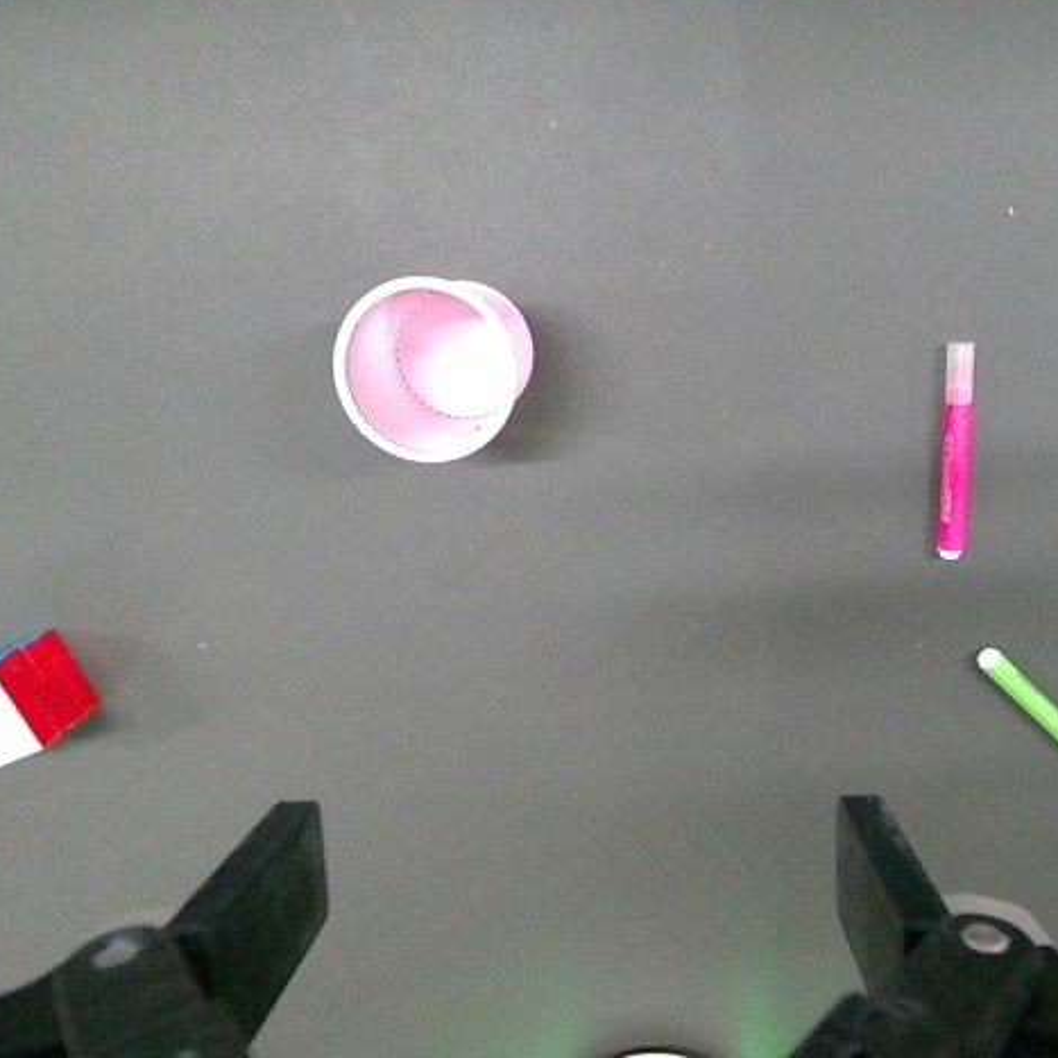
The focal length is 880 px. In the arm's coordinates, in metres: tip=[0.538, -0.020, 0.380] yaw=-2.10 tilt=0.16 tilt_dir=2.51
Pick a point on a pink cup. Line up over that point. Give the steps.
Pink cup: pixel (433, 372)
Spot straight below the gripper: (632, 468)
Gap right in the picture ~ -0.116 m
Gap up in the picture ~ 0.061 m
Picture right, in the arm's axes = (cos(yaw), sin(yaw)) = (cos(-2.10), sin(-2.10)) = (-0.505, -0.863)
Picture up, in the arm's axes = (-sin(yaw), cos(yaw)) = (0.863, -0.505)
Move = gap right * picture right + gap up * picture up = -0.116 * (-0.505, -0.863) + 0.061 * (0.863, -0.505) = (0.111, 0.069) m
Goal = tip + move = (0.538, -0.020) + (0.111, 0.069) = (0.649, 0.049) m
Length of the move = sqrt(0.111**2 + 0.069**2) = 0.131 m
Lined up already (within 0.02 m)? 0.131 >= 0.02, so no
